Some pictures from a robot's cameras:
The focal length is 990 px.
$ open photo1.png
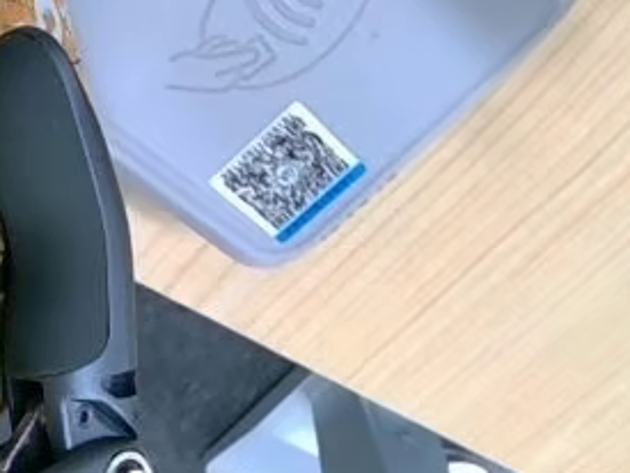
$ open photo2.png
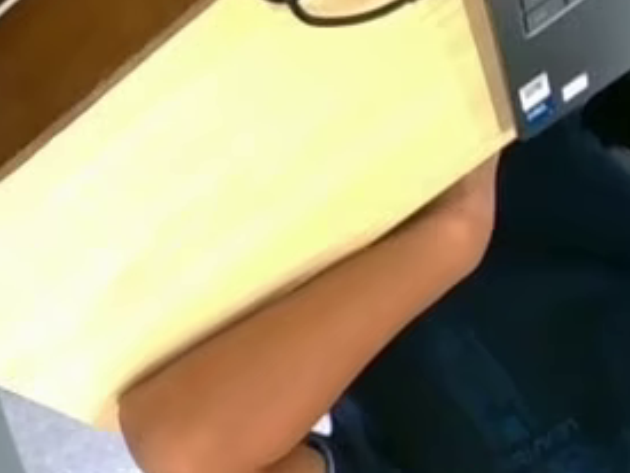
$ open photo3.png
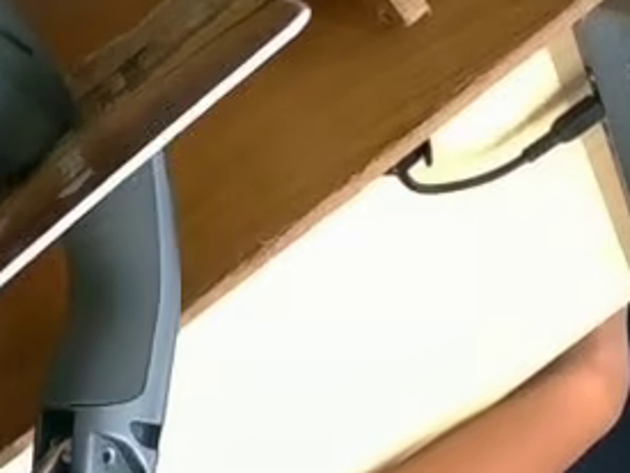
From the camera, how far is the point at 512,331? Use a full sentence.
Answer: From the look of it, the point at 512,331 is 50.8 cm from the camera.
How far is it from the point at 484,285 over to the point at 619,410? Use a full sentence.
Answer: The 3D distance between the point at 484,285 and the point at 619,410 comes to 16.7 cm.
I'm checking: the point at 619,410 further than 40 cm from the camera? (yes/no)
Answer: yes
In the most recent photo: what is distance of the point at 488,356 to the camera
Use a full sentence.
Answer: The image puts the point at 488,356 at a depth of 51.3 cm.
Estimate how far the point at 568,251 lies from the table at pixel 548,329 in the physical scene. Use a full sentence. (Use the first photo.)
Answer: distance from the table at pixel 548,329 to the point at 568,251 is roughly 2.9 cm
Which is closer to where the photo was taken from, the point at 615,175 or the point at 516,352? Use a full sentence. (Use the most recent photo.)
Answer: Between the point at 615,175 and the point at 516,352, the one more in the foreground is the point at 615,175.
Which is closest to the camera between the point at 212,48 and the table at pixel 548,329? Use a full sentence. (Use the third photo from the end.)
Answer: Between the point at 212,48 and the table at pixel 548,329, the one more in the foreground is the point at 212,48.
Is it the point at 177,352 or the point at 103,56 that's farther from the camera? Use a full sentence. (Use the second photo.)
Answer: Of the point at 177,352 and the point at 103,56, the one farther from the camera is the point at 177,352.
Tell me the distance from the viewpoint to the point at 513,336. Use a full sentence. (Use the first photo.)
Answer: The point at 513,336 lies at roughly 29.7 cm from the camera.
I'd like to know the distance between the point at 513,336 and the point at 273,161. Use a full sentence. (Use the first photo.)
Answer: Between the point at 513,336 and the point at 273,161, the distance is 13.5 cm.
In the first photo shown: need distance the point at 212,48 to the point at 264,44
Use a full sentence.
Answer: The distance separating the point at 212,48 and the point at 264,44 is roughly 0.9 cm.
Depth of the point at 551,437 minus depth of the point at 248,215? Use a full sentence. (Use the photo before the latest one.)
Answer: From the camera, the point at 551,437 is more distant than the point at 248,215 by 14.4 cm.
